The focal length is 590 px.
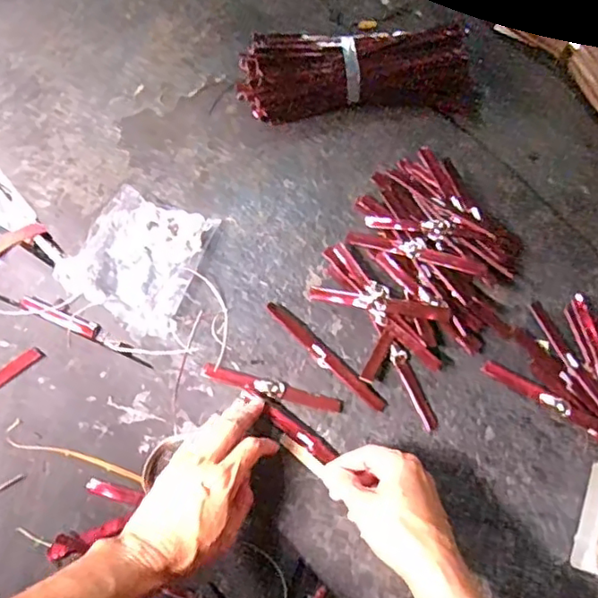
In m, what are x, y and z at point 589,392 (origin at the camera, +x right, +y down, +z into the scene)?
(0.275, 0.089, 0.558)

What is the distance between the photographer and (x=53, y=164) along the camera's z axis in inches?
26.48

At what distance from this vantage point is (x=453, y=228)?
601 millimetres

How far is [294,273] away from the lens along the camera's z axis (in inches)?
24.35

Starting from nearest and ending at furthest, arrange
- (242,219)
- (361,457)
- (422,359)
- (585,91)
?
(361,457) < (422,359) < (242,219) < (585,91)

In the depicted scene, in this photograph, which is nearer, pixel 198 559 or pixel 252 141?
pixel 198 559

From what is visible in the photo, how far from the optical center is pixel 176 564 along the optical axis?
1.428 feet

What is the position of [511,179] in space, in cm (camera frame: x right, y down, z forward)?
(23.6, -13.2, 65.3)

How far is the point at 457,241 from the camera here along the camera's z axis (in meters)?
0.595

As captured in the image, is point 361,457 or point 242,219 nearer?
point 361,457

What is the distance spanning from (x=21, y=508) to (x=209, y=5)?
2.031 feet

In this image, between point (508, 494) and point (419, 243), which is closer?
point (508, 494)

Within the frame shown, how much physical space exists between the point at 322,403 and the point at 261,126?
1.084 feet

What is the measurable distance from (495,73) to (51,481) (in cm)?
66.5

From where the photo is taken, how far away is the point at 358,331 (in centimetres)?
59.5

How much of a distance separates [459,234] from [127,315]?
1.134ft

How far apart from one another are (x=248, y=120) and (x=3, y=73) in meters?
0.312

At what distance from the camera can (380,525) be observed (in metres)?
0.452

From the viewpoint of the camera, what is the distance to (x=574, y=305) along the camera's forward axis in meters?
0.577

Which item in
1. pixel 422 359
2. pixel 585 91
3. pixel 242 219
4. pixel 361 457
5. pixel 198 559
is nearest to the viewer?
pixel 198 559

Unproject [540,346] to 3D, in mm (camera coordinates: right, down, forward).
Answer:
(238, 47, 582)

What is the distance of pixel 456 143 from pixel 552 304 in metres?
0.208

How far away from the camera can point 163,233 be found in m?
0.630
